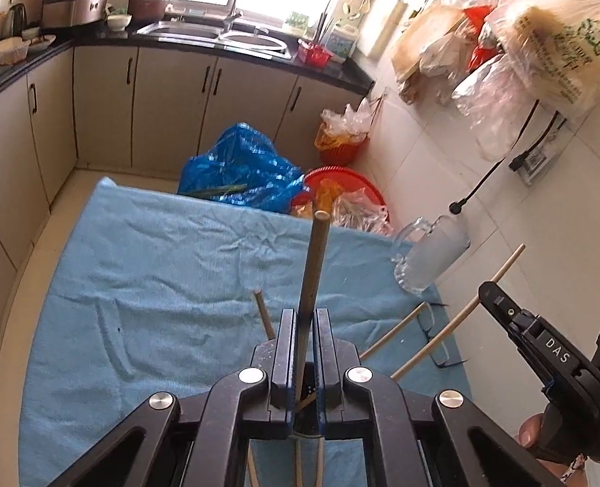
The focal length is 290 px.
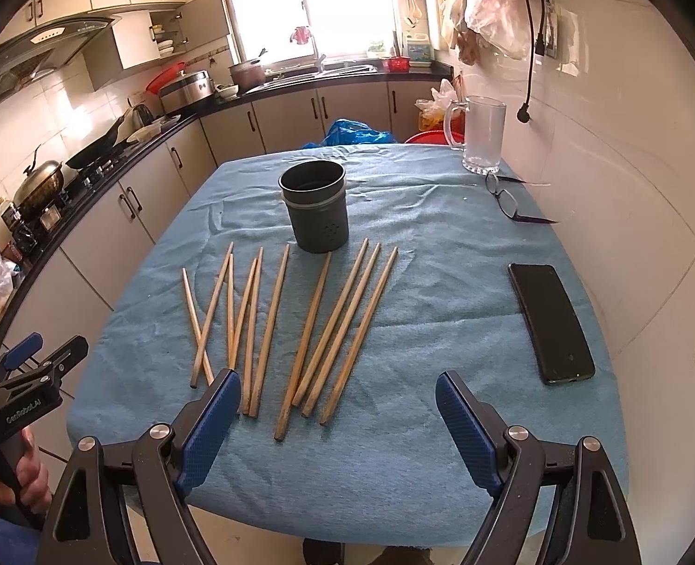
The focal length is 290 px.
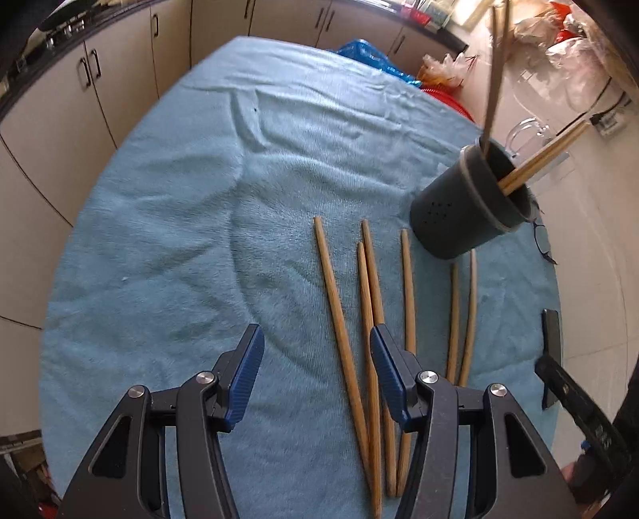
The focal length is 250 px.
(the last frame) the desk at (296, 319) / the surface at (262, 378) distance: 1.8 inches
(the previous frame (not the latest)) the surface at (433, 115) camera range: 42.0 inches
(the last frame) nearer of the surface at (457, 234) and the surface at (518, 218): the surface at (518, 218)
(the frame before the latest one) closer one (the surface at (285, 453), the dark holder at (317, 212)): the surface at (285, 453)
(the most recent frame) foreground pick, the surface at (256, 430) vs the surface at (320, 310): the surface at (256, 430)
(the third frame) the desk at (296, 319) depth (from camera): 6.4 inches
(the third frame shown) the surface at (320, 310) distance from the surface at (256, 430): 3.7 inches
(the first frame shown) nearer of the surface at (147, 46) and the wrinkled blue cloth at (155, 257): the wrinkled blue cloth at (155, 257)
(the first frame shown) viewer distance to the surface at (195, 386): 12.1 inches
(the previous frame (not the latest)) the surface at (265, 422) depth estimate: 9.1 inches
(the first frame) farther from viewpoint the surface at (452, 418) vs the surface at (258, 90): the surface at (258, 90)
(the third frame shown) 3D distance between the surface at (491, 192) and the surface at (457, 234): 2.1 inches
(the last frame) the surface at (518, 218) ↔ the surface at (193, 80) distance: 14.8 inches
